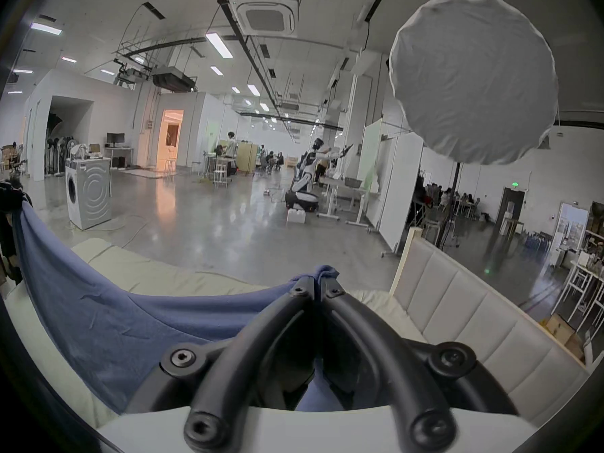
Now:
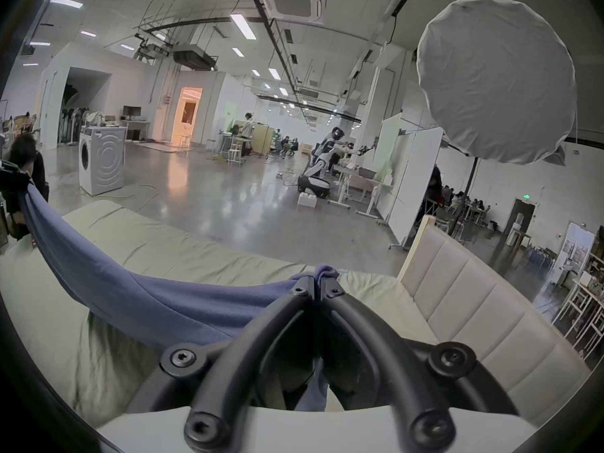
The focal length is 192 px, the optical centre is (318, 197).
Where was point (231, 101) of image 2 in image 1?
[213, 121]
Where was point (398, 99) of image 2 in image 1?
[378, 104]
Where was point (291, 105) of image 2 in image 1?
[273, 119]
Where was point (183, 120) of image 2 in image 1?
[167, 143]
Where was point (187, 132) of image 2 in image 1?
[172, 155]
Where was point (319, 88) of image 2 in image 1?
[300, 100]
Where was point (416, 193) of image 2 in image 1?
[403, 196]
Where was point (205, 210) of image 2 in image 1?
[195, 236]
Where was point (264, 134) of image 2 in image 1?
[248, 152]
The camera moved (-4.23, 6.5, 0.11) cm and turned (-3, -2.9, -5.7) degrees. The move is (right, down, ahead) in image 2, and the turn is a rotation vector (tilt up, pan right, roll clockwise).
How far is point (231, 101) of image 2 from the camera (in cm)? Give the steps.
In image 1: (213, 121)
Lens distortion: too large to triangulate
Depth by eye ~ 618.1 cm
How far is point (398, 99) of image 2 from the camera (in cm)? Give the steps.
In image 1: (378, 104)
Lens distortion: too large to triangulate
Depth by eye ~ 515.4 cm
